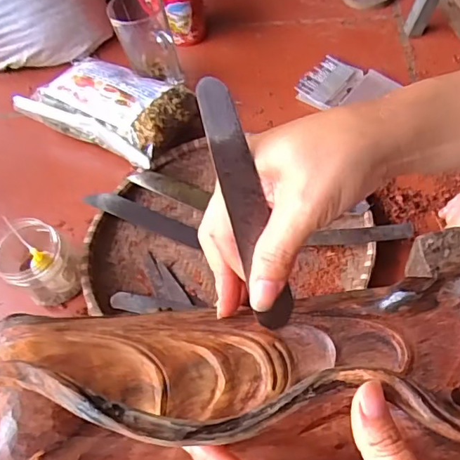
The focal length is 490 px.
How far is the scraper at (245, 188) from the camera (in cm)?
25.5
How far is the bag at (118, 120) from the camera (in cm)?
69.2
